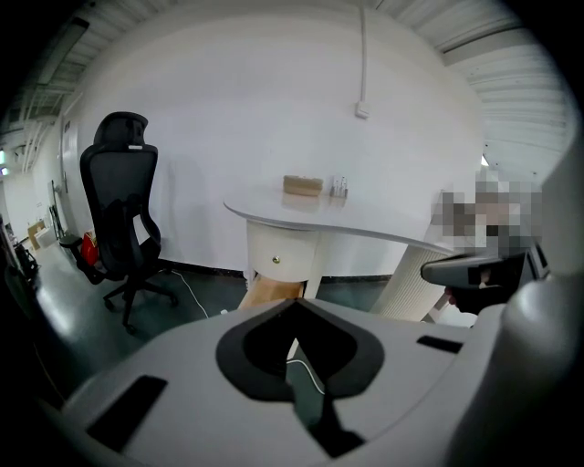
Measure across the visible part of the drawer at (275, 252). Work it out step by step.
True size ≈ 23.7 cm
Edges: (249, 248), (313, 258)
Size in the image = √((313 - 249)² + (258 - 248)²) = 65 px
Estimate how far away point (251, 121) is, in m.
0.622
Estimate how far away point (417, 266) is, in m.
0.498
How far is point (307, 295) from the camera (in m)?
0.606
